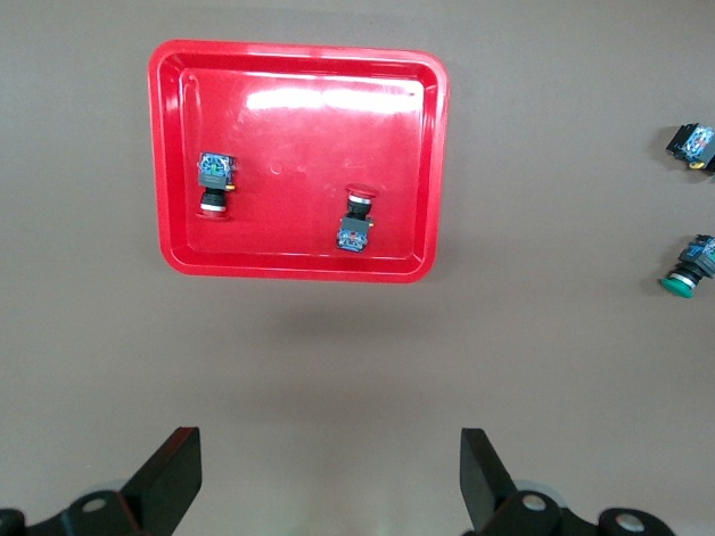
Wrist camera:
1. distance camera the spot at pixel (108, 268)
56.4 cm
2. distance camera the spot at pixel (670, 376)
60.7 cm
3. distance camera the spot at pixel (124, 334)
58.5 cm
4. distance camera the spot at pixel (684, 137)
51.5 cm
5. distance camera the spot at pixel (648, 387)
61.1 cm
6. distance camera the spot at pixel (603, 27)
50.2 cm
